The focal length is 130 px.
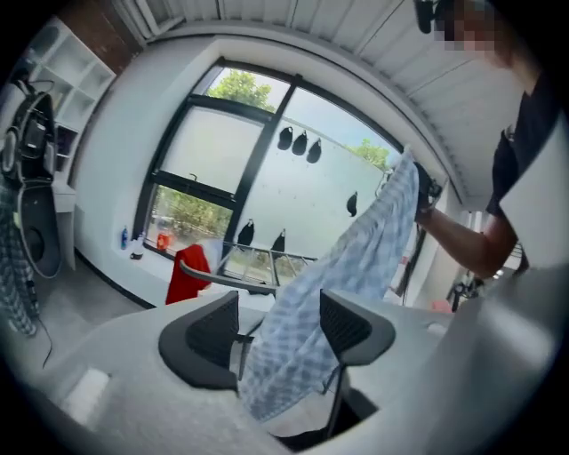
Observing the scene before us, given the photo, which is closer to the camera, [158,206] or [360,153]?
[158,206]

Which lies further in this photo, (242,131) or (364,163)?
(364,163)

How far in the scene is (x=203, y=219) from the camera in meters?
1.10

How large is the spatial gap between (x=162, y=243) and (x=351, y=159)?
6.743 feet

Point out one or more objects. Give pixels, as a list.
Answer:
- cloth [304, 316]

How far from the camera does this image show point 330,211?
4.221ft

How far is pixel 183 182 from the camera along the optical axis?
0.96m

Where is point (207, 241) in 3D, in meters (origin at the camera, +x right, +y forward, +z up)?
(-0.383, 0.641, -0.079)

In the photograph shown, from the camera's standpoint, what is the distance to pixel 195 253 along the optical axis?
0.49 meters

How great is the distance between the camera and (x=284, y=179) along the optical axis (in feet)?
3.86

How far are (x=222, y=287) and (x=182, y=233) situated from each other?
61.7 centimetres

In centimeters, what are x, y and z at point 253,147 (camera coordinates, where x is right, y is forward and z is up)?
(-23.5, 102.1, 65.4)

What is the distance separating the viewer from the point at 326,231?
1.30 metres

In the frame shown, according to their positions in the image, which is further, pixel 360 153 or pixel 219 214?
pixel 360 153

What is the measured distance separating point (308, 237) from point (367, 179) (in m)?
0.96

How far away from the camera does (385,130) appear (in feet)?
4.11

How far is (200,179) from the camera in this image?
1025 mm

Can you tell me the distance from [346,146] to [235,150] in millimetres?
1133
